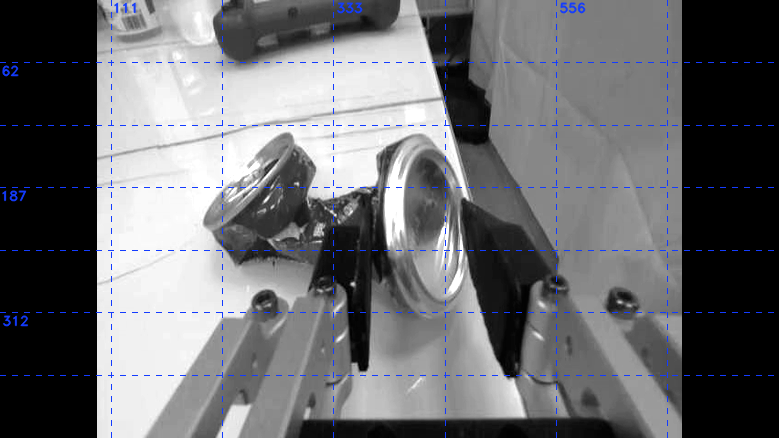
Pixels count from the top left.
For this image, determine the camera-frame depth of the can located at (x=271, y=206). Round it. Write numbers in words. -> Fourteen centimetres.
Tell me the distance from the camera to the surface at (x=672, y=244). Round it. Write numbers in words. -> Fifty-five centimetres.
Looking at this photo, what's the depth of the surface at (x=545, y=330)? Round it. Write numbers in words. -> Eight centimetres.
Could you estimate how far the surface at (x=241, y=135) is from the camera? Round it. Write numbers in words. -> Twenty-two centimetres.
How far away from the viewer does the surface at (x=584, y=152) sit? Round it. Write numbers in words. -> Eighty-seven centimetres.
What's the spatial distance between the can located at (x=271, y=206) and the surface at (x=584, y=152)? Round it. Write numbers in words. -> Ninety-eight centimetres.
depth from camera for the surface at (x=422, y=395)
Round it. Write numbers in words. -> Eleven centimetres.
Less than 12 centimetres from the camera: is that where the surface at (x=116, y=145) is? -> No.
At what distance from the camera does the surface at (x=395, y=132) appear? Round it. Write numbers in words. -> Twenty-two centimetres.
